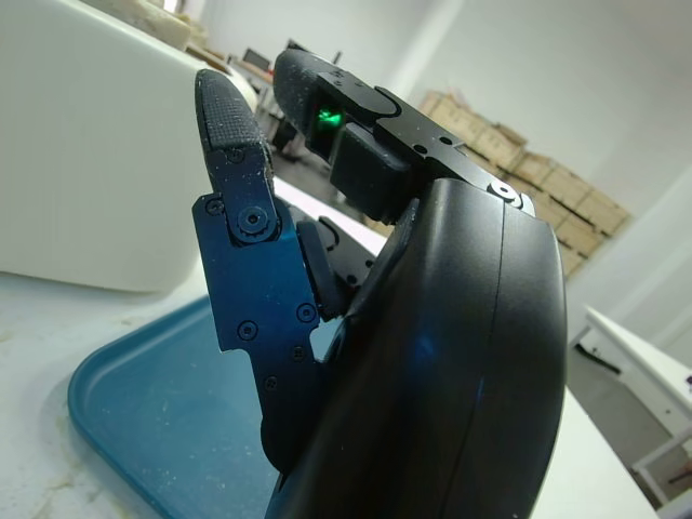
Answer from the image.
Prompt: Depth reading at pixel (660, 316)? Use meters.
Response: Approximately 2.7 m.

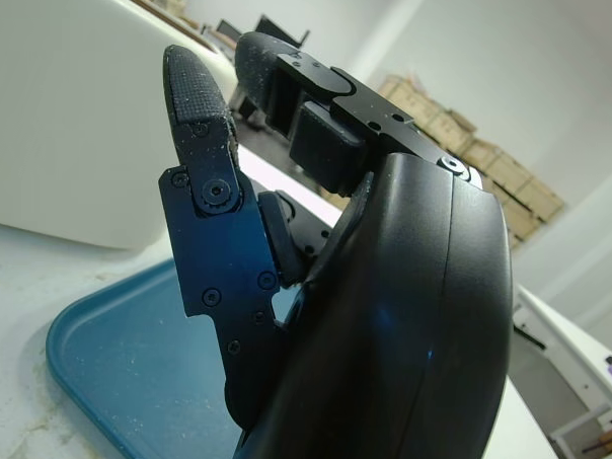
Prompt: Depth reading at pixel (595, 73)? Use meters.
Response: Approximately 2.5 m.

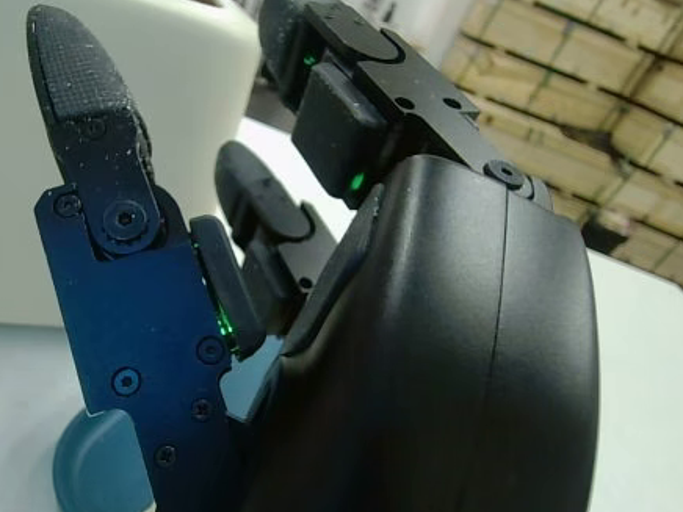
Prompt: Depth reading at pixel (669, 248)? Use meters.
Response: Approximately 3.0 m.

